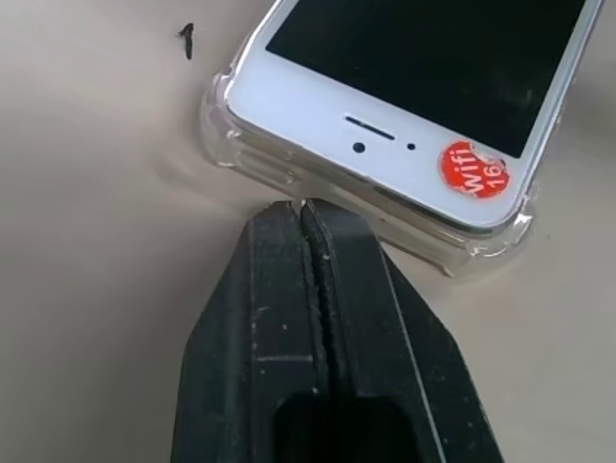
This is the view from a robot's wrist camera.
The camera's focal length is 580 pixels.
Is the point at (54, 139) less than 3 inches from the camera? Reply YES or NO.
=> NO
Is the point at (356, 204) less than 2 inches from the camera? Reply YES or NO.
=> NO
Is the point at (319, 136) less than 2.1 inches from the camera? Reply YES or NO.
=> NO
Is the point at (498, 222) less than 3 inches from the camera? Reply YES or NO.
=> NO
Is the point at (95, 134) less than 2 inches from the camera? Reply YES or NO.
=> NO
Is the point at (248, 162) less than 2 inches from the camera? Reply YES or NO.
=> NO
